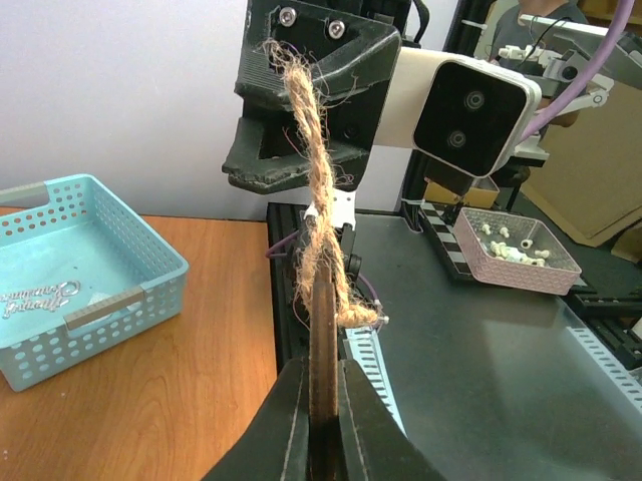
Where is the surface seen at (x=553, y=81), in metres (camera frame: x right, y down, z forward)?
(0.450, -0.306, 0.741)

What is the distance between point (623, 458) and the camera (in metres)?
0.452

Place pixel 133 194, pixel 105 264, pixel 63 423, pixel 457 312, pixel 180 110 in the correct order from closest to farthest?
1. pixel 63 423
2. pixel 105 264
3. pixel 457 312
4. pixel 180 110
5. pixel 133 194

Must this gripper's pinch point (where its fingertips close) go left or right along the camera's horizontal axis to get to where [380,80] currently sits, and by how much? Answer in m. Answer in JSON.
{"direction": "right", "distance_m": 0.024}

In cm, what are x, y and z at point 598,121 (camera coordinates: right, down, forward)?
(178.9, -76.6, 247.3)

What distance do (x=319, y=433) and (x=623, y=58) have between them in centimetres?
72.8

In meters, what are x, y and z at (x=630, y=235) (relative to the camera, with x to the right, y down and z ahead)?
(1.989, -0.036, 2.467)

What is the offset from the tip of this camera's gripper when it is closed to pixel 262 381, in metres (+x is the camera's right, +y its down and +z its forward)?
(-0.067, 0.129, 0.365)

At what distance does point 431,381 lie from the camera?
19.63 inches

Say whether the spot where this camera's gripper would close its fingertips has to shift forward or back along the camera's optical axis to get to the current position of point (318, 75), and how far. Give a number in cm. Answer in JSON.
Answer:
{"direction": "forward", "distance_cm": 3.4}

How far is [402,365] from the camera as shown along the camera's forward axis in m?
0.512

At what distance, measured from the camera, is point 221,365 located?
18.44 inches

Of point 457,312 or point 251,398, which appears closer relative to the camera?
point 251,398

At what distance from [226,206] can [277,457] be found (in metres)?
0.763

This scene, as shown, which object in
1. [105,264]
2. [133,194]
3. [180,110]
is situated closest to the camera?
[105,264]

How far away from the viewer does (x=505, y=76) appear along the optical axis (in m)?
0.159

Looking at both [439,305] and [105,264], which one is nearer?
[105,264]

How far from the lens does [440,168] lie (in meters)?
0.192

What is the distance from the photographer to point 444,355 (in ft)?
1.764

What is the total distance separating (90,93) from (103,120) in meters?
0.046

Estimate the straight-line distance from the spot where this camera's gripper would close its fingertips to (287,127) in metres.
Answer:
0.130

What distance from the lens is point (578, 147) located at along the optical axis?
2.603 m

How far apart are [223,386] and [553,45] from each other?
2.769ft

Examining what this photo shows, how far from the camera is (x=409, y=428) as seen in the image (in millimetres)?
440

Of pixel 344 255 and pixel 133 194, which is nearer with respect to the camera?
pixel 344 255

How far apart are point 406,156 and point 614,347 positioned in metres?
0.473

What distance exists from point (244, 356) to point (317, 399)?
0.438 metres
